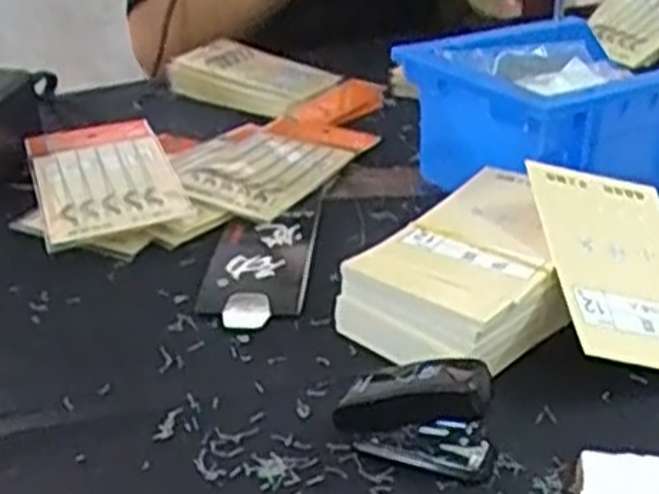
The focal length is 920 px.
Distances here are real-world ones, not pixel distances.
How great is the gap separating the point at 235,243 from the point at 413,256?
12.3 centimetres

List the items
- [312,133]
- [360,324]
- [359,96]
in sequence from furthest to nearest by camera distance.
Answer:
[359,96], [312,133], [360,324]

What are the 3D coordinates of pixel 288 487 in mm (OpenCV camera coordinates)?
(-14, 83, 319)

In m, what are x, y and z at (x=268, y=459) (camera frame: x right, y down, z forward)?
(-0.022, 0.076, 0.330)

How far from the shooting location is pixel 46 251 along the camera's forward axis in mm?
466

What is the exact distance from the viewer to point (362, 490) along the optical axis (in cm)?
31.6

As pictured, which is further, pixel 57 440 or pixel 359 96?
pixel 359 96

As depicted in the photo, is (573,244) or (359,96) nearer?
(573,244)

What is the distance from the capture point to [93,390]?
368mm

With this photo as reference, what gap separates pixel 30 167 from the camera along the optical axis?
52.0 cm

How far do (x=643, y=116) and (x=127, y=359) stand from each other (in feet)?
0.942

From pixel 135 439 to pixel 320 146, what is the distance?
0.279m

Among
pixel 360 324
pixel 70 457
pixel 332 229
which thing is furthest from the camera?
pixel 332 229

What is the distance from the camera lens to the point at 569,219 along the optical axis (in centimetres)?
40.1

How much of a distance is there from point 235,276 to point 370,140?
0.670 feet

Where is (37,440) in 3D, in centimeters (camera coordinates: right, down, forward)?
(-10.6, 7.1, 34.1)

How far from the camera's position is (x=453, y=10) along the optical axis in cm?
96.8

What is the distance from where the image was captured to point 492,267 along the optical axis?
1.235 ft

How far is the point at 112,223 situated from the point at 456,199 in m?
0.175

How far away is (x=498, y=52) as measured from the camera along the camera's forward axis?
54.5 cm

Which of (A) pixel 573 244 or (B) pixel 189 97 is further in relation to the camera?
(B) pixel 189 97

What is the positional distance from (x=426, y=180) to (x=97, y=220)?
0.623 feet

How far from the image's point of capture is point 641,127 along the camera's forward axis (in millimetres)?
476
